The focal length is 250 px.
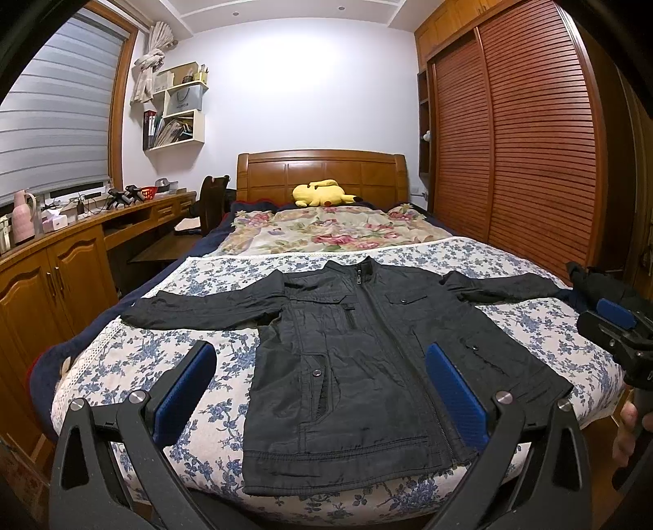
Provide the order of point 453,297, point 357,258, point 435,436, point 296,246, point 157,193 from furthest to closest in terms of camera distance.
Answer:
point 157,193 → point 296,246 → point 357,258 → point 453,297 → point 435,436

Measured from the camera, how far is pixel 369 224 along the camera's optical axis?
1.492 m

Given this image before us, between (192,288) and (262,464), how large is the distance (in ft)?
1.962

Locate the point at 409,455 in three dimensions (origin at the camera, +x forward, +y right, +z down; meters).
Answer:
(0.213, 0.098, 0.200)

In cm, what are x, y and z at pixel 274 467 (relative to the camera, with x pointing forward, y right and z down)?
(20.1, -4.7, 19.7)

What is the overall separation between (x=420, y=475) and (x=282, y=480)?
14.7 centimetres

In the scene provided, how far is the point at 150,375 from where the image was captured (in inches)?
13.24

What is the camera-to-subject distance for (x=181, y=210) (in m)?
1.710

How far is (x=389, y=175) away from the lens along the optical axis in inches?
77.35

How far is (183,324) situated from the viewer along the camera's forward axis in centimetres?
49.8

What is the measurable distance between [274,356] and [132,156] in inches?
82.49

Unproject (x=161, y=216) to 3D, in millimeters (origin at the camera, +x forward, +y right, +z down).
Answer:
(1444, -1084, -402)

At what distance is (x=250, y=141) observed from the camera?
186.2 centimetres

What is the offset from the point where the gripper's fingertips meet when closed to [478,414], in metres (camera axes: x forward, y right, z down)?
(-0.070, 0.051, 0.010)

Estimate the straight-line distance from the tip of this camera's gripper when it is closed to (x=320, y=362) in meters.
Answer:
0.293

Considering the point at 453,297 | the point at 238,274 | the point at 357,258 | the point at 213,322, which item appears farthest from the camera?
the point at 357,258

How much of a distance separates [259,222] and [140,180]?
4.092 feet

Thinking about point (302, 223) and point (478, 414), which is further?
point (302, 223)

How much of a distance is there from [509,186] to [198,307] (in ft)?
4.416

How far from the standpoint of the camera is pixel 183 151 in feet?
5.938

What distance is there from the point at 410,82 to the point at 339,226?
5.416ft

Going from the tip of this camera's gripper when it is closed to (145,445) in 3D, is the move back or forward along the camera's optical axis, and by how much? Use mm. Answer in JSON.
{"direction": "back", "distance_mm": 87}

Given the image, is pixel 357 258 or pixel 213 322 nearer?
pixel 213 322

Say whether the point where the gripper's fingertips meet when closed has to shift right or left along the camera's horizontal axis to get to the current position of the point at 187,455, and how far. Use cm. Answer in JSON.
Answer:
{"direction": "left", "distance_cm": 15.7}

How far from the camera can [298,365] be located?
1.291 feet

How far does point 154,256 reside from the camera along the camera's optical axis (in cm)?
120.2

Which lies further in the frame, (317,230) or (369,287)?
(317,230)
